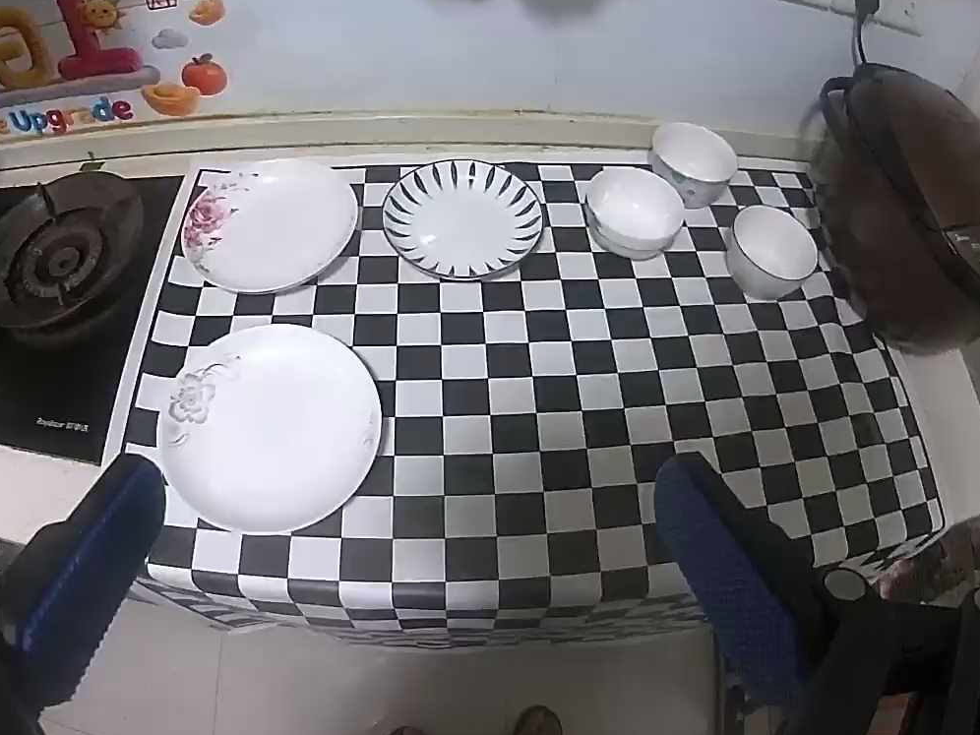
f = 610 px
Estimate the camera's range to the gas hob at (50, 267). Approximately 639 mm.
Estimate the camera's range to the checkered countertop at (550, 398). Approximately 555 mm.
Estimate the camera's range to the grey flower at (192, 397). Approximately 543 mm.
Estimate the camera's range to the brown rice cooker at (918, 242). Approximately 453 mm.
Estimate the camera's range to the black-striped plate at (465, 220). Approximately 693 mm.
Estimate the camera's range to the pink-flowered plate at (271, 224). Approximately 699 mm.
